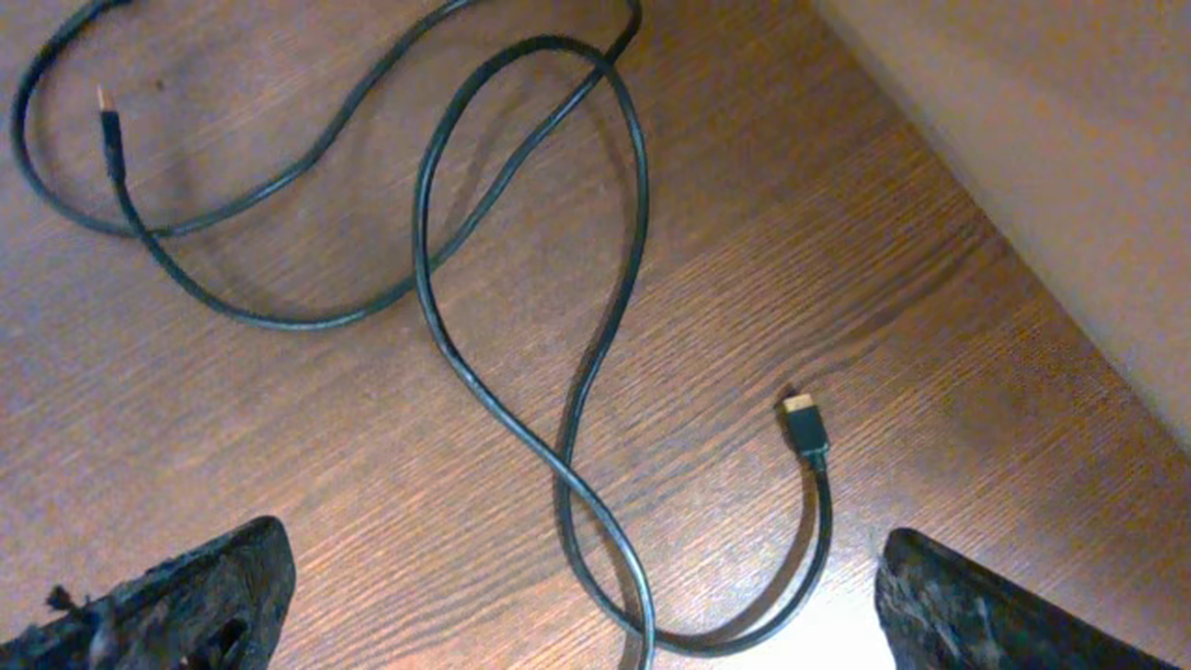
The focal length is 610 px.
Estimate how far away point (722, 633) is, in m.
0.267
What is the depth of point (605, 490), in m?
0.278
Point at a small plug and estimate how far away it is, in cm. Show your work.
Position in the image: (801, 410)
Edge pixels: (797, 394), (816, 470)
Size in pixels = √((816 − 797)² + (470 − 394)²) = 78 px
Real size ≈ 3.6 cm
Depth = focal length × real size / size in pixels = 610 × 3.6 / 78 = 28.2 cm
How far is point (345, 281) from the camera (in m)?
0.295
